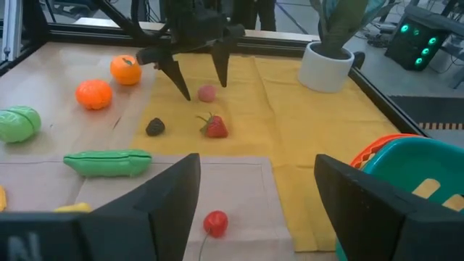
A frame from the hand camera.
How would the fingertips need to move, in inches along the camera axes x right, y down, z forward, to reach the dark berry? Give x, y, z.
(-4.7, -0.9, 9.2)
